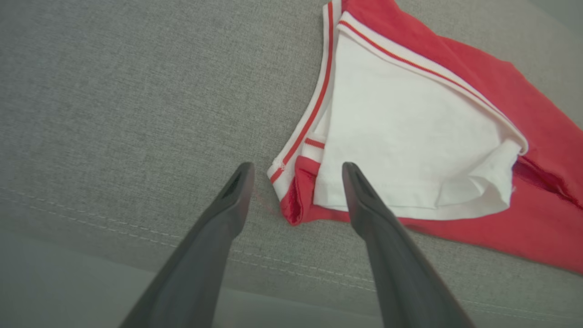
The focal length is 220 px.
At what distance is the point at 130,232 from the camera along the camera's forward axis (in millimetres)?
135

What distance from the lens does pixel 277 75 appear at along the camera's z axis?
0.163 m

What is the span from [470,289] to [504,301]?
4.1 cm

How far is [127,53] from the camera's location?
5.71 inches

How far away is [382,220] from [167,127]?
135mm

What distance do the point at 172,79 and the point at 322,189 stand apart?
0.122 meters

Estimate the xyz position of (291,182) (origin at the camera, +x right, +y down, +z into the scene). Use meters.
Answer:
(0.000, 0.016, 0.137)

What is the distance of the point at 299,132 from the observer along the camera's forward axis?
151 mm

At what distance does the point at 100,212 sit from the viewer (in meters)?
0.132

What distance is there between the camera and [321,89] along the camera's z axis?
0.528 ft

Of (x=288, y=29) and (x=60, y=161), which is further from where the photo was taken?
(x=288, y=29)

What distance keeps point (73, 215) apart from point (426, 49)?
26.2 centimetres

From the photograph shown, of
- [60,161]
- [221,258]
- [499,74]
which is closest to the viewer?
[221,258]

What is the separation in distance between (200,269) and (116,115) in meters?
0.126

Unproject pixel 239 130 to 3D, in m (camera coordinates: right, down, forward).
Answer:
(-0.035, -0.018, 0.150)

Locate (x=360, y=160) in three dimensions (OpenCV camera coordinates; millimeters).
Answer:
(43, 2, 140)

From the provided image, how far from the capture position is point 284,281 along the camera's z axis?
5.90 inches

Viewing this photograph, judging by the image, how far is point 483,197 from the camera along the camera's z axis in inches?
4.93

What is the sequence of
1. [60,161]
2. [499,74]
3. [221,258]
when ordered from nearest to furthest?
[221,258] → [60,161] → [499,74]

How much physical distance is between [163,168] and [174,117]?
34 mm

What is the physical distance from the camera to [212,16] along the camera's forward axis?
16.4cm

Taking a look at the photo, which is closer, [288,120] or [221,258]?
[221,258]

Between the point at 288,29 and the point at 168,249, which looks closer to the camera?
the point at 168,249
